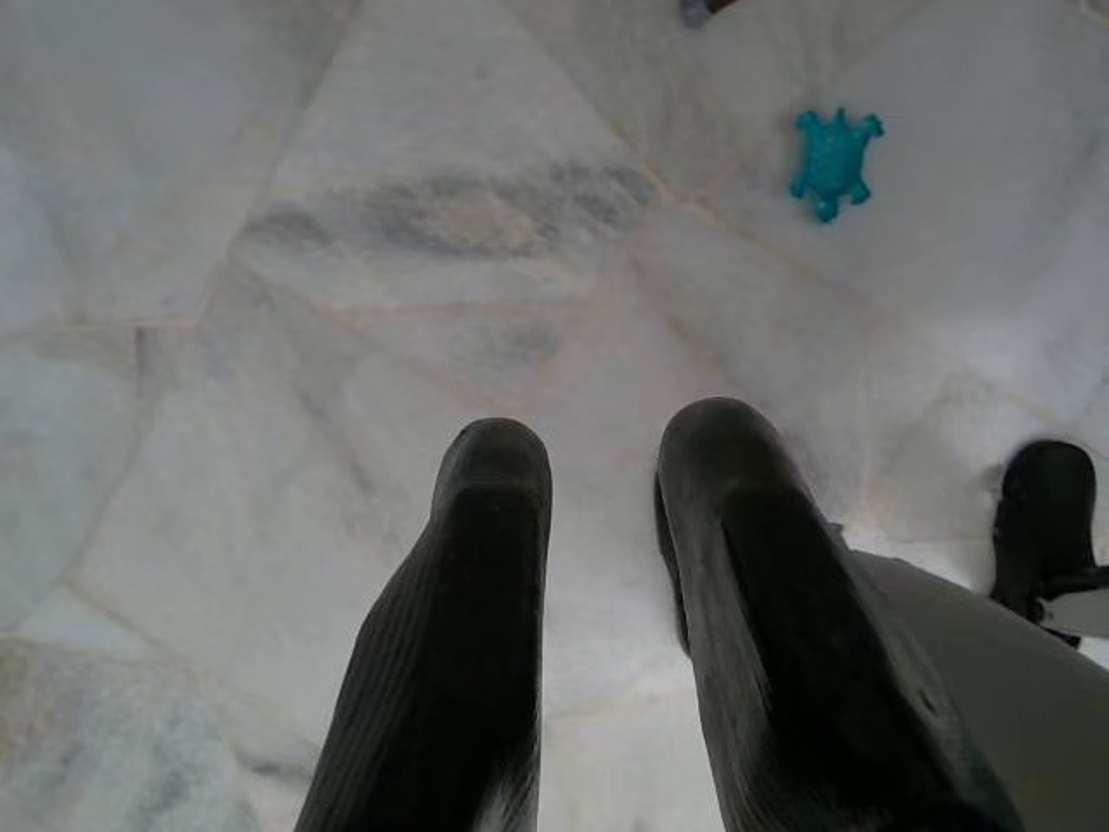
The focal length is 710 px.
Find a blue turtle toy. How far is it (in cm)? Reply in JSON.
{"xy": [832, 158], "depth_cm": 57.8}
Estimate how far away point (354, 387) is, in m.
0.656
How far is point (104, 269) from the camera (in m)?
0.675
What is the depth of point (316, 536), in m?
0.670
